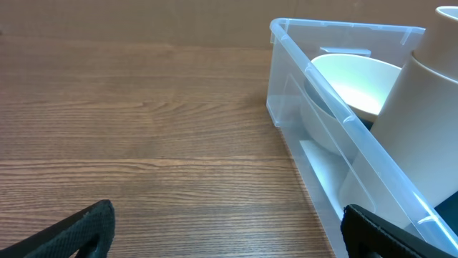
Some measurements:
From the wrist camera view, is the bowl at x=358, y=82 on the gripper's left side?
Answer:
No.
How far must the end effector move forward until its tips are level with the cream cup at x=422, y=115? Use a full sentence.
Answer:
Counting only the direction the gripper points, the cream cup at x=422, y=115 is ahead of the jaw tips by 8.4 centimeters.
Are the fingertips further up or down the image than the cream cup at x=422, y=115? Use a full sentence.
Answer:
In the image, the fingertips appear further down.
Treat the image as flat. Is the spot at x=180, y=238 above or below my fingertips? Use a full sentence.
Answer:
The spot at x=180, y=238 appears below the fingertips in the image.
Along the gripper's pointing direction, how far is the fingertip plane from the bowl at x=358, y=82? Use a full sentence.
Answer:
The along-axis distance from the fingertips to the bowl at x=358, y=82 works out to 29.6 centimeters.
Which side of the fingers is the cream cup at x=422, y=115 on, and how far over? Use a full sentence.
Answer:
For the fingers to line up with the cream cup at x=422, y=115, the hand should shift 14.0 centimeters to the right.
